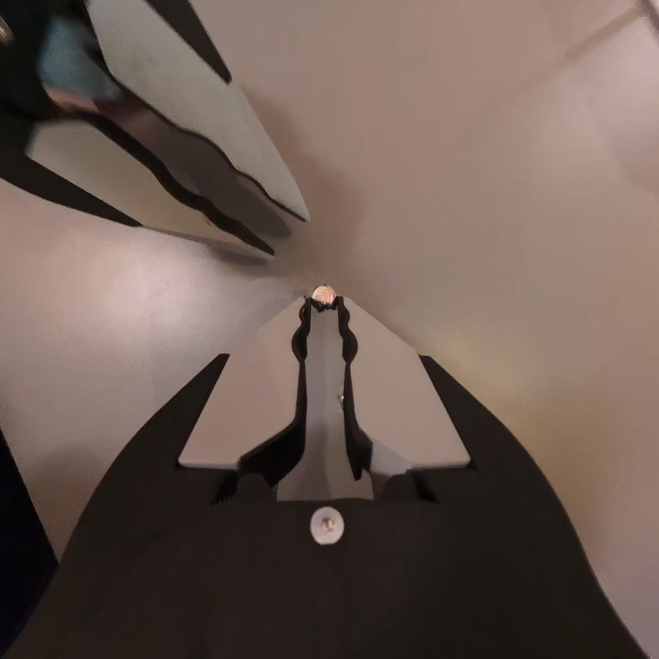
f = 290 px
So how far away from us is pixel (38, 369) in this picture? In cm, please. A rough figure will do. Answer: 19cm or so.
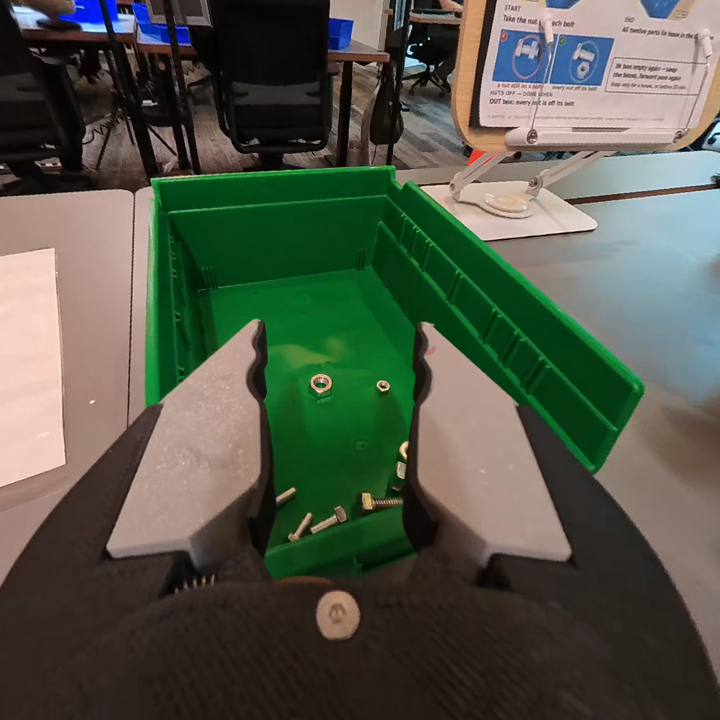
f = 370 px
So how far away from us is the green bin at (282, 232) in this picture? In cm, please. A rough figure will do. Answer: 35cm or so.
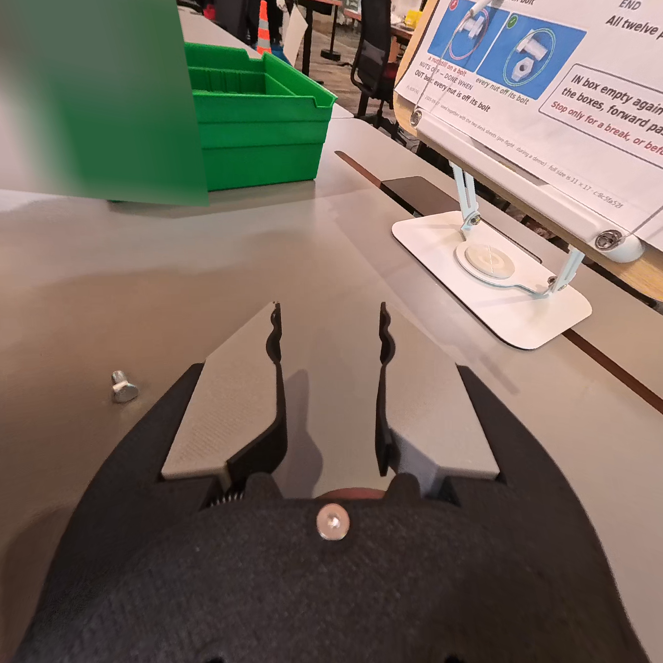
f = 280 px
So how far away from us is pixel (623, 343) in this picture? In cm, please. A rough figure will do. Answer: 31cm or so.
